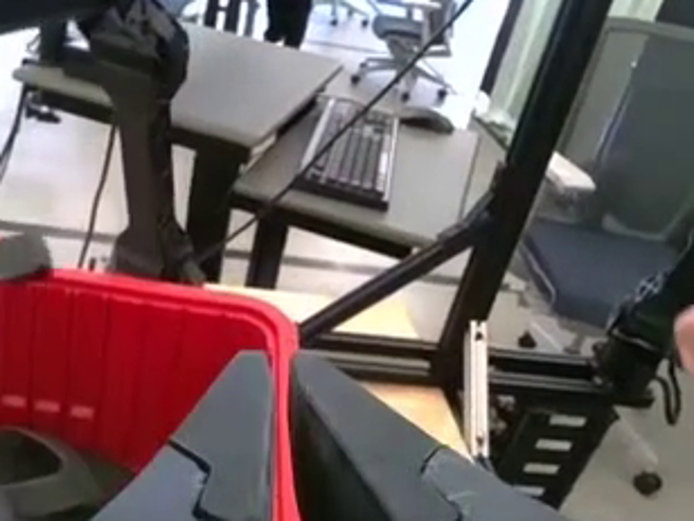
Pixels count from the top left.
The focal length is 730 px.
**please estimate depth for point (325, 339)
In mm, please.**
925 millimetres

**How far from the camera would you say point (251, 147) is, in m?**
1.147 metres

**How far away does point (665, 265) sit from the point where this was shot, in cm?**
225.3 centimetres

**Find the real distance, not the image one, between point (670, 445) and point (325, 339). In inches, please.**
74.5 inches

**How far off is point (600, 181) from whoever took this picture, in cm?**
230.8 centimetres

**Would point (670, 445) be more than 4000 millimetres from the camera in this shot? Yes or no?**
No

